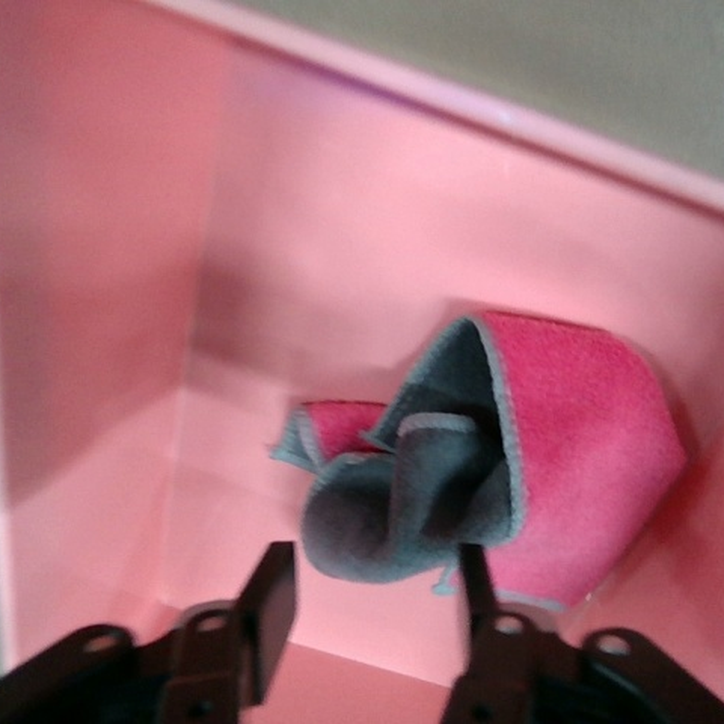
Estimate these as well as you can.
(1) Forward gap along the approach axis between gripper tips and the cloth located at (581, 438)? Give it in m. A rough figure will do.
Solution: Roughly 0.05 metres.
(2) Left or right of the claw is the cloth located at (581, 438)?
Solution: Right.
